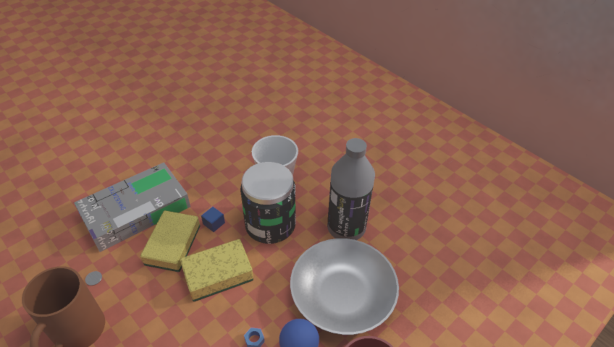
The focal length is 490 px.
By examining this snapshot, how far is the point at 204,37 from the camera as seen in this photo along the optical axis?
4.155 feet

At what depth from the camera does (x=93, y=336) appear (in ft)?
2.283

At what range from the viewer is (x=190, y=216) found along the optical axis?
2.720 feet

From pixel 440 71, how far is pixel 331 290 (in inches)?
22.15

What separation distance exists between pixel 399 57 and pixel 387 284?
1.922 ft

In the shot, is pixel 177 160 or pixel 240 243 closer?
pixel 240 243

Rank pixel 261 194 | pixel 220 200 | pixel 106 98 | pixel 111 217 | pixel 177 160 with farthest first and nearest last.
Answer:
1. pixel 106 98
2. pixel 177 160
3. pixel 220 200
4. pixel 111 217
5. pixel 261 194

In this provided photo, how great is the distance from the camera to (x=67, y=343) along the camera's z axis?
673 millimetres

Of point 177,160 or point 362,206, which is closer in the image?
point 362,206

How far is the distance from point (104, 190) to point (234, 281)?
0.295m

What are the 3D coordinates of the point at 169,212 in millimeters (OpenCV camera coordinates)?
(-235, 68, 834)

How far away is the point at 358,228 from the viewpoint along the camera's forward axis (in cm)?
81.0

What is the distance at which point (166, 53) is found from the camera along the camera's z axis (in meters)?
1.212

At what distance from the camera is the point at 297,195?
901 millimetres

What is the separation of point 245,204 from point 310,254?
13.1 cm

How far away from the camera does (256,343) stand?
0.693 meters

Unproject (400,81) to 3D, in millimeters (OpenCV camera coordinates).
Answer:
(221, -217, 1147)
